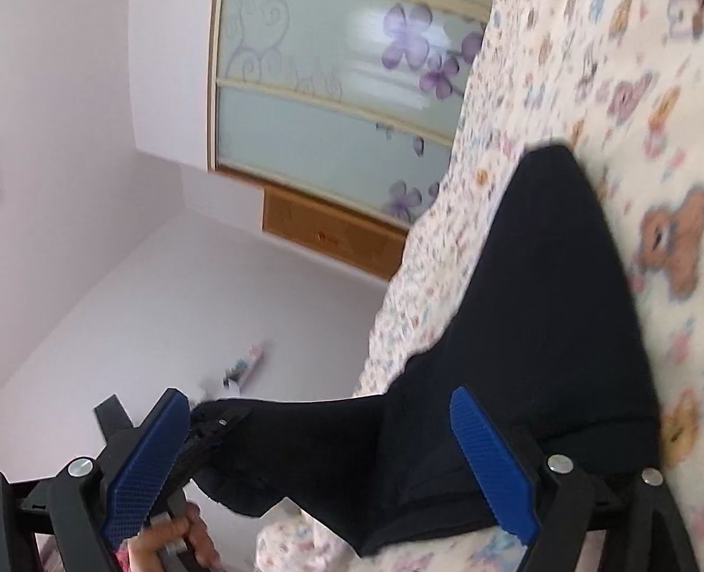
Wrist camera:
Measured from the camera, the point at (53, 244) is 228 cm away.
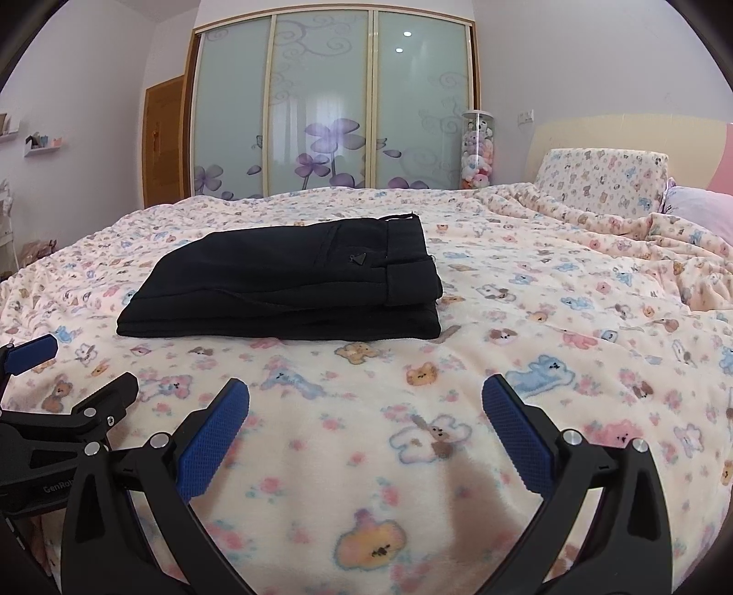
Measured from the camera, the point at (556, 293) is 28 cm away.
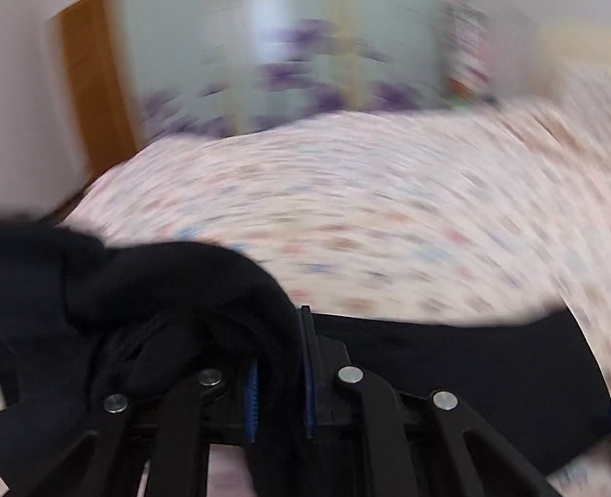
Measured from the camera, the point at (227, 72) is 179 cm away.
